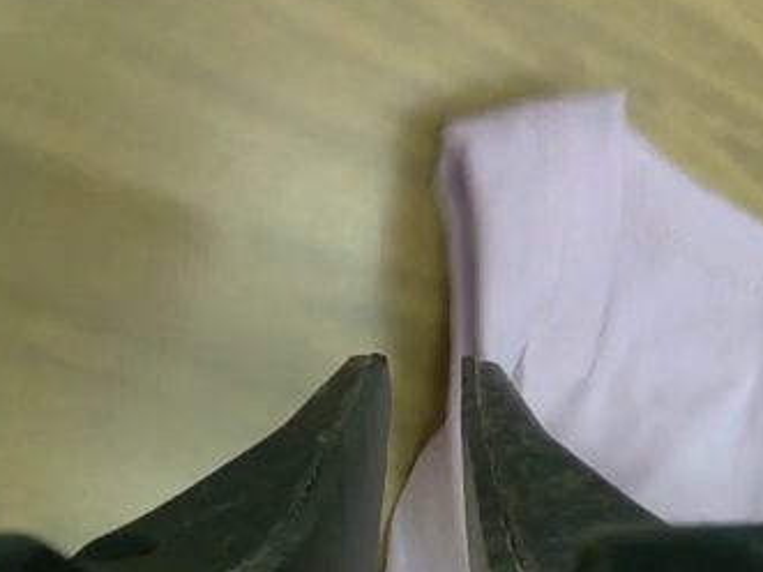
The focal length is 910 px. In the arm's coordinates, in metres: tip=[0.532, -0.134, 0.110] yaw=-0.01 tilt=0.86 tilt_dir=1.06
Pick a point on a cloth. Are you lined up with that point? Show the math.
Cloth: at (632, 298)
Where the gripper would land if lowered straight down: (266, 293)
Offset right in the image: about 0.111 m
Offset up in the image: about -0.011 m
Image right, in the arm's axes = (cos(yaw), sin(yaw)) = (cos(-0.01), sin(-0.01)) = (1.000, -0.010)
Image up, in the arm's axes = (-sin(yaw), cos(yaw)) = (0.010, 1.000)
Move = offset right * image right + offset up * image up = 0.111 * (1.000, -0.010) + (-0.011) * (0.010, 1.000) = (0.111, -0.012) m
Goal = tip + move = (0.532, -0.134) + (0.111, -0.012) = (0.643, -0.146) m
Length of the move = sqrt(0.111^2 + (-0.012)^2) = 0.112 m
Lined up (within 0.02 m)? 0.112 >= 0.02, so no
